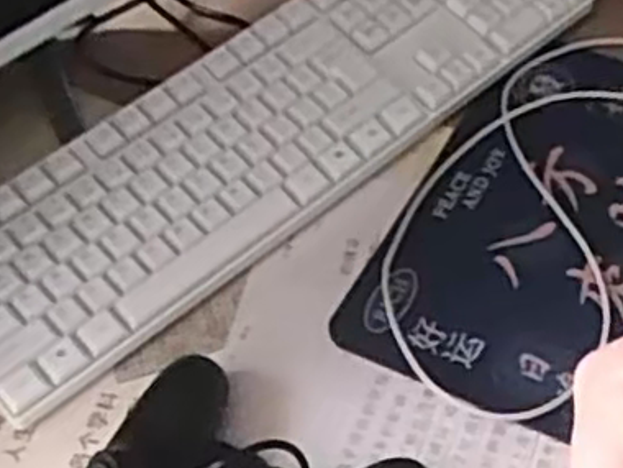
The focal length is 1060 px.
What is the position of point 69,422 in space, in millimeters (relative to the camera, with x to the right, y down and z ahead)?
(-123, 96, 542)

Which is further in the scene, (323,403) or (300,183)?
(300,183)

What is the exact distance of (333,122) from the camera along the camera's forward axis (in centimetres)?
60.7

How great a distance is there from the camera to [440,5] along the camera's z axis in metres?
0.644

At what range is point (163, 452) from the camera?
1.541 ft

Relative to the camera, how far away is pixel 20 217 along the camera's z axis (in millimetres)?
583

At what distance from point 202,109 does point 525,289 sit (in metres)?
0.210

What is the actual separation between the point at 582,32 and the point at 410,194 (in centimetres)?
15.9

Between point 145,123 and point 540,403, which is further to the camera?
point 145,123

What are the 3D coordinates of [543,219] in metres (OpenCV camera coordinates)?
(0.129, -0.008, 0.583)

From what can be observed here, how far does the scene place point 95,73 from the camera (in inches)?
26.54

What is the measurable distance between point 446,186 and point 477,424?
0.497 ft

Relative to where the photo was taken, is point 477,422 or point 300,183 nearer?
point 477,422

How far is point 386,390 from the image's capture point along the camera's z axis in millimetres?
530

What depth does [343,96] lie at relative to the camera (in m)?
0.616

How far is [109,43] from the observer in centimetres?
68.6

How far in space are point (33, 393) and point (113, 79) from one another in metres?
0.226

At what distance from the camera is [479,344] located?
1.778 ft

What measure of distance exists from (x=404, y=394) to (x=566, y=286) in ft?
0.355

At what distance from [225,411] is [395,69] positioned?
0.756 ft

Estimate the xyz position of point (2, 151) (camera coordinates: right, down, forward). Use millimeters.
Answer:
(-190, -50, 671)
